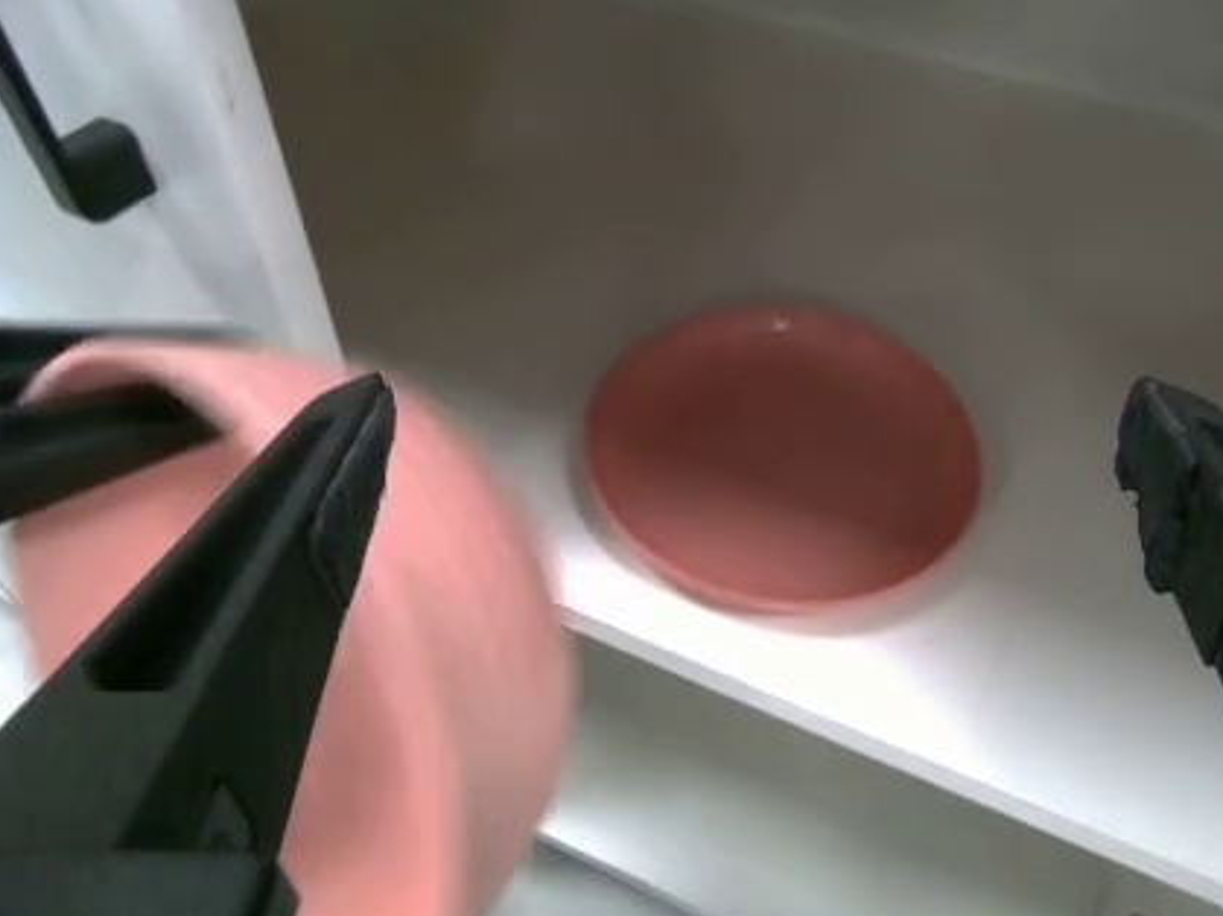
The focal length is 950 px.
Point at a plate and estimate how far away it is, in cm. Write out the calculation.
Position in the image: (783, 459)
Endpoints: (579, 460), (979, 460)
Size in pixels = 979 - 579 = 400 px
Actual size ≈ 15.7 cm
Distance = focal length * actual size / size in pixels = 950 * 15.7 / 400 = 37.3 cm
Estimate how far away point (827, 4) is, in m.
0.615
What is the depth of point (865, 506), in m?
0.363
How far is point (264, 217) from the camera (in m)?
0.253
